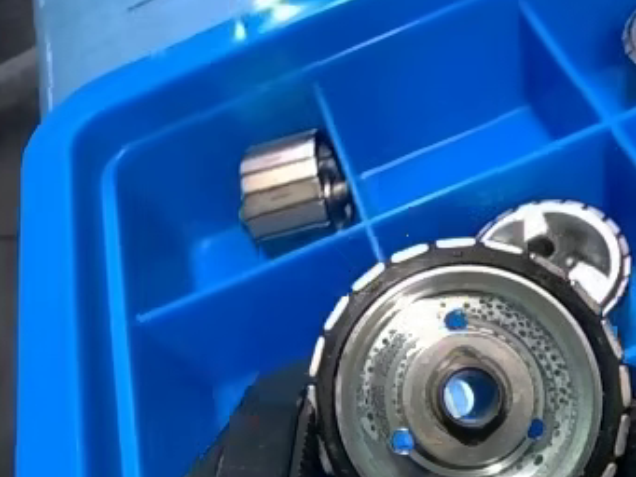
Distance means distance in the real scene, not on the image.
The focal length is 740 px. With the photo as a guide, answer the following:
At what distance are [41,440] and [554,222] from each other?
0.108 metres

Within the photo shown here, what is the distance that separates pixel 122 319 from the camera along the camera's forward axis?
0.153 metres

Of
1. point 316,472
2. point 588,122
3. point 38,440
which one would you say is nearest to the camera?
point 316,472

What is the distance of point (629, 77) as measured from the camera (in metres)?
0.184

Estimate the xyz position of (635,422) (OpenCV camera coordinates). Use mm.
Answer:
(35, 20, 77)

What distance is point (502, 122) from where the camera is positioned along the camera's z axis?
20.2cm

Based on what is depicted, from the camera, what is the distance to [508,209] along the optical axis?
0.519ft

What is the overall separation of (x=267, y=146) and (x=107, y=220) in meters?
0.042

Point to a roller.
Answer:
(467, 394)

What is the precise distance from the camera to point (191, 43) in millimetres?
182

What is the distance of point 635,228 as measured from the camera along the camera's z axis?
0.155 meters

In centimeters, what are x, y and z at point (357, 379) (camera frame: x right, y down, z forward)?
(0.5, 1.6, 8.4)

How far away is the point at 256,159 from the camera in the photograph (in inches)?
7.17

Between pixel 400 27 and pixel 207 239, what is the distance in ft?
0.249

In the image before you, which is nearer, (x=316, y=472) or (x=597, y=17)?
(x=316, y=472)

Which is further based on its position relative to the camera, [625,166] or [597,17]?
[597,17]

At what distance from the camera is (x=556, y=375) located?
81 millimetres

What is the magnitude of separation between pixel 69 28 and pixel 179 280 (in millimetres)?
166
